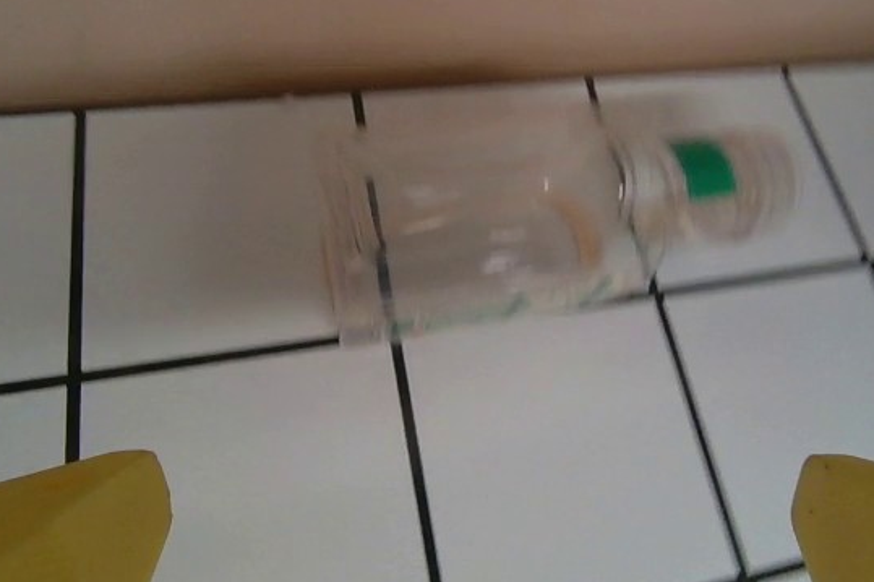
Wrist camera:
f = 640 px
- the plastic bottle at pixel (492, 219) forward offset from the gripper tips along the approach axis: 151 mm.
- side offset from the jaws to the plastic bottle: Right: 5 mm.
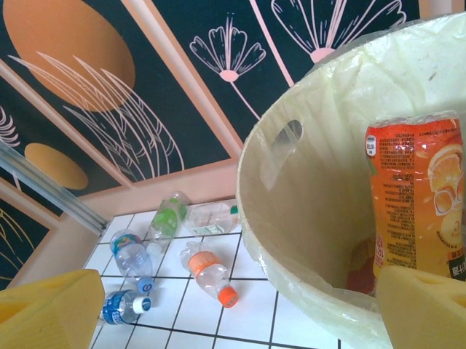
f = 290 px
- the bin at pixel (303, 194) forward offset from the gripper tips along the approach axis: 209 mm.
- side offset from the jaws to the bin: Right: 75 mm.
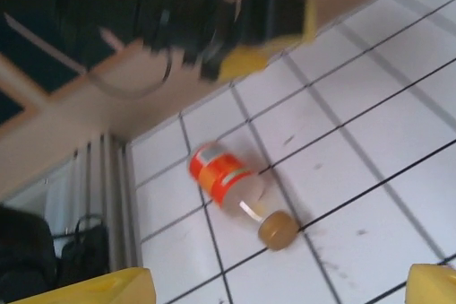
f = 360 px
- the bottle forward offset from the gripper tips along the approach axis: 256 mm.
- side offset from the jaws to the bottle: Left: 44 mm.
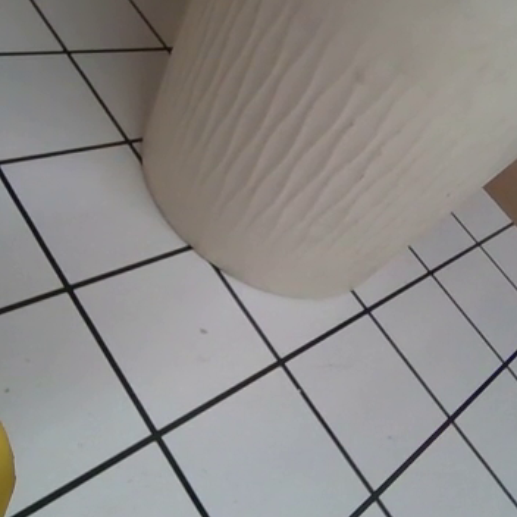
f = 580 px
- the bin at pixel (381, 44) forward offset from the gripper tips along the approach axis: 205 mm.
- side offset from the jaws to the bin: Right: 39 mm.
